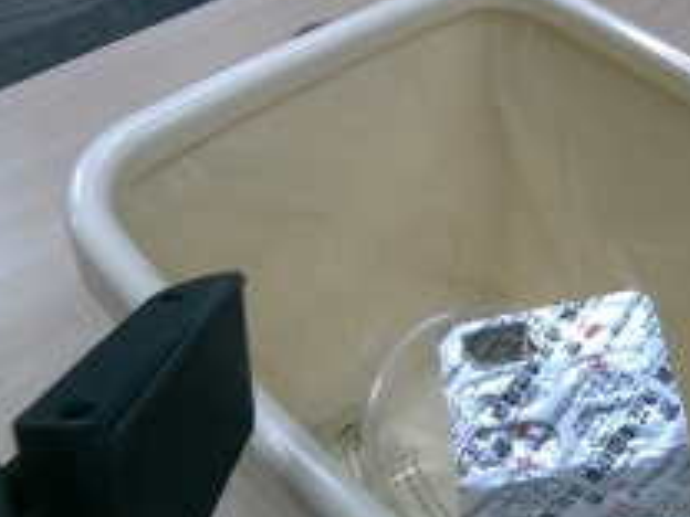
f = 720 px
Query: what depth is the silver blister pack at (578, 442) at
A. 8.3 cm
B. 5.8 cm
C. 11.8 cm
D. 16.7 cm
Result: D
Query: How far does the camera sit from the bin at (257, 81)?
A. 17.9 cm
B. 10.2 cm
C. 55.7 cm
D. 31.6 cm
Result: A
Query: quick q: the point at (263, 154) under 10 cm from the cam?
A. Yes
B. No
Result: B
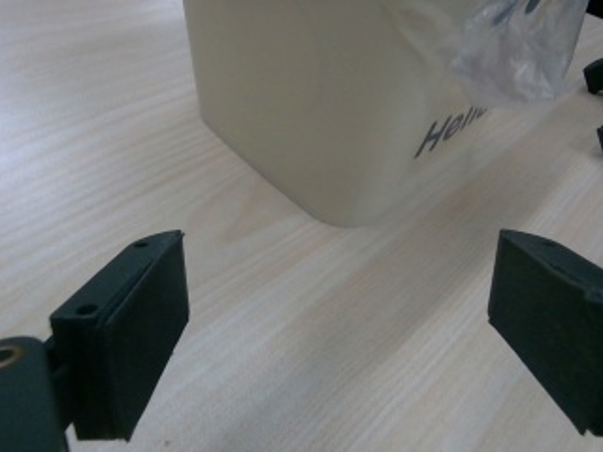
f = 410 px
Query: what depth is the point at (108, 255) at
A. 28.0 cm
B. 18.4 cm
Result: B
Query: How far does the camera sit from the bin at (315, 104)?
A. 24.8 cm
B. 16.7 cm
C. 36.8 cm
D. 11.2 cm
Result: B
Query: quick q: the point at (370, 245) under 10 cm from the cam?
A. Yes
B. No
Result: B
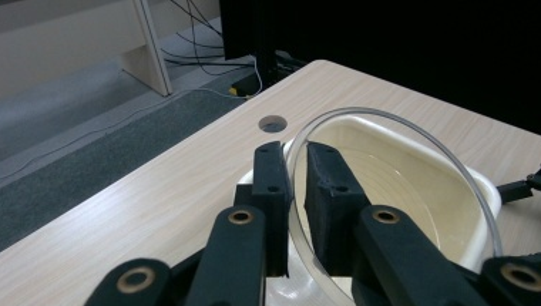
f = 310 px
Query: what depth is the point at (180, 127) at
A. 156.8 cm
B. 334.6 cm
Result: A
Query: How far does the camera sit from the point at (321, 96)?
A. 59.0 cm
B. 96.1 cm
Result: A
Query: quick q: the point at (83, 266) under 15 cm from the cam?
A. No
B. Yes
Result: A
